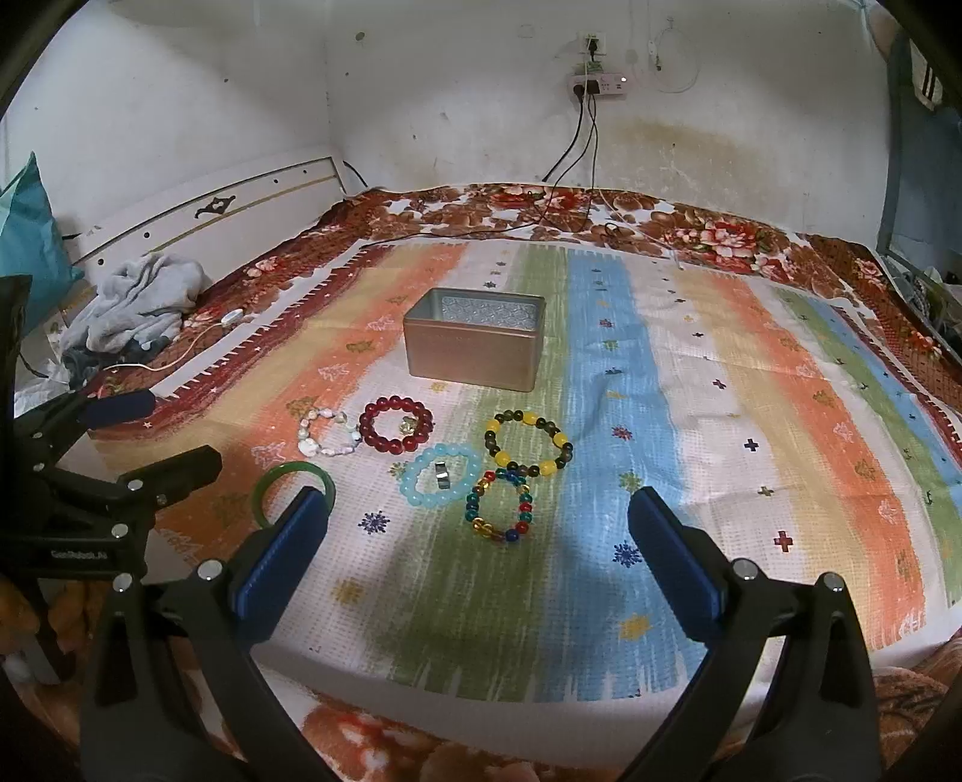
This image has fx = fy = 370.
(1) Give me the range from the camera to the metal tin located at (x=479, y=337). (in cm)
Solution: 36.2 cm.
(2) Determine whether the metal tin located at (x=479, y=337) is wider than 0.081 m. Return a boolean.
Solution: True
